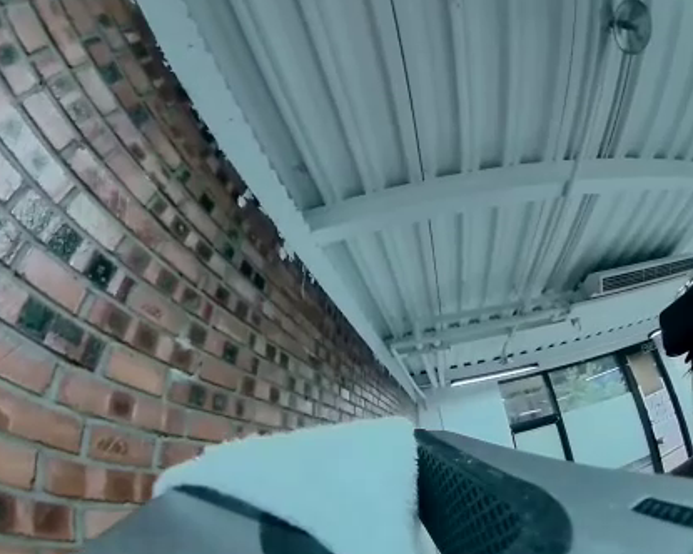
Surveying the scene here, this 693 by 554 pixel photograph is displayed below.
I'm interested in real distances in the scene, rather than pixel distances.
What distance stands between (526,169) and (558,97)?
400 millimetres

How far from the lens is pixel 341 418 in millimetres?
1036

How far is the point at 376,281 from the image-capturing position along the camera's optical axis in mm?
1941

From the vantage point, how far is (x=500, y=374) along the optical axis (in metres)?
2.799

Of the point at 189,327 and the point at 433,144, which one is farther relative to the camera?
the point at 433,144

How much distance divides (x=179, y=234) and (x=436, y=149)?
1.132 meters

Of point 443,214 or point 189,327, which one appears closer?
point 189,327

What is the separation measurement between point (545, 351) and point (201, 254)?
4.786m

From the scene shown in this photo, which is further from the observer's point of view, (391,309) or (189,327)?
(391,309)

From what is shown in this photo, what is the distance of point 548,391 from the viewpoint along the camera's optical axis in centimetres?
309.7

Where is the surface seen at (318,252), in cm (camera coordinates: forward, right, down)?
(129.8, -14.4, -12.3)

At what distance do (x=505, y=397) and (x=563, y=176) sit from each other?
12.575 ft

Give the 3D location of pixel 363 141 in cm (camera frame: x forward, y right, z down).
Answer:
(113.6, 5.9, -64.2)

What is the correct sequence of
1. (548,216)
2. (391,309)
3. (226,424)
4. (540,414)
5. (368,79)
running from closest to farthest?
1. (226,424)
2. (368,79)
3. (548,216)
4. (391,309)
5. (540,414)

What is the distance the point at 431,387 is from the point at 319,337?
11.123 ft

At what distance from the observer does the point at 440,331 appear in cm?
237.5

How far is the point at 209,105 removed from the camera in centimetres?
66.4

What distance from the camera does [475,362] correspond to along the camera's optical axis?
3614 mm

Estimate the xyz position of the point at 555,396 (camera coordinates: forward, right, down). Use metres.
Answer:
(3.003, 3.447, 1.981)

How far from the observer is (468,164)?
1159mm

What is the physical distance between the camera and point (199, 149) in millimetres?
622

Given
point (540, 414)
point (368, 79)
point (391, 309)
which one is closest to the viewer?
point (368, 79)

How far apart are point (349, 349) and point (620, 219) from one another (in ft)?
7.313
